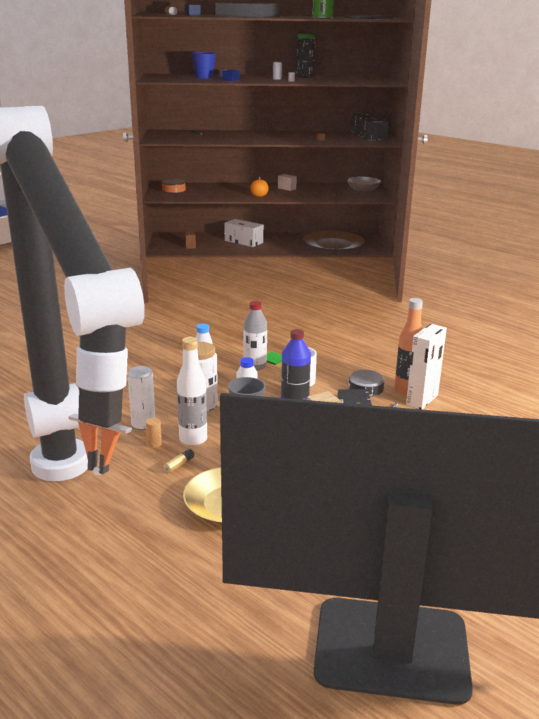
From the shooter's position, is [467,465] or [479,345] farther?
[479,345]

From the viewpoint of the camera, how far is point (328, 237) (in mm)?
2916

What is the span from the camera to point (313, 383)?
72.98 inches

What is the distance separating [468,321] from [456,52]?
3.23 meters

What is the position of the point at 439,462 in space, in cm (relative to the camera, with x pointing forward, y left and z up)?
(95.9, -21.5, -13.0)

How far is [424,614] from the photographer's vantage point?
116.3 centimetres

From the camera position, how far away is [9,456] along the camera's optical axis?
5.095 feet

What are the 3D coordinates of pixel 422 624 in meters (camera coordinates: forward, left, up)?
(1.145, -0.232, -0.401)

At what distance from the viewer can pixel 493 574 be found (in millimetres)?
1023

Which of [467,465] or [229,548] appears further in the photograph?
[229,548]

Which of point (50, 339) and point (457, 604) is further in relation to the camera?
point (50, 339)

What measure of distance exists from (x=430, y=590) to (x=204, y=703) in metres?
0.34

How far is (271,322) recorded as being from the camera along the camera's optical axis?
2.19 m

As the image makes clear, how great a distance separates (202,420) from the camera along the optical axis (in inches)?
62.54

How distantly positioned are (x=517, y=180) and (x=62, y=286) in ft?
8.27

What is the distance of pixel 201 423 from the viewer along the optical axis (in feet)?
5.21

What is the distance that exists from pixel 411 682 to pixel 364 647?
0.277ft

